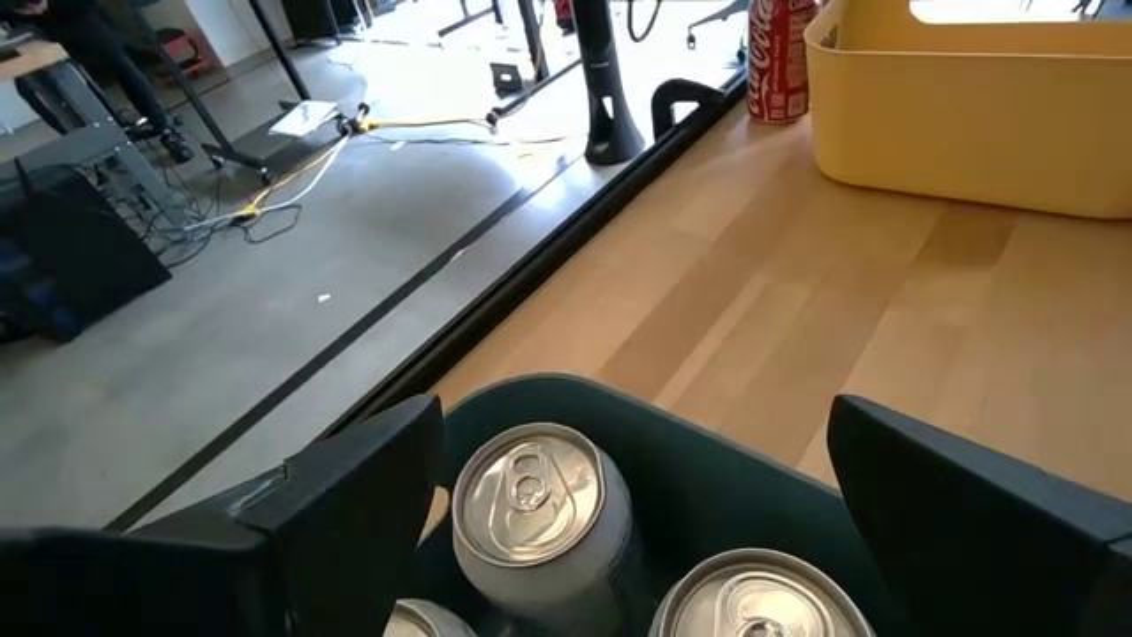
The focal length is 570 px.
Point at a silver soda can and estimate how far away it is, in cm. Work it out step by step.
Position in the image: (543, 538)
Endpoints: (456, 544), (629, 522)
Size in the image = √((629 − 456)² + (544 − 522)²) = 174 px
Real size ≈ 5.9 cm
Depth = focal length × real size / size in the image = 570 × 5.9 / 174 = 19.3 cm
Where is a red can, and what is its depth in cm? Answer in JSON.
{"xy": [775, 78], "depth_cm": 56.8}
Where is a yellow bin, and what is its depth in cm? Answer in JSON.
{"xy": [968, 112], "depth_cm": 39.2}
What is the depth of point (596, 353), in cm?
41.4
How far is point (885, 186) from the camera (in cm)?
46.8
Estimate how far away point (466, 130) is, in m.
3.136
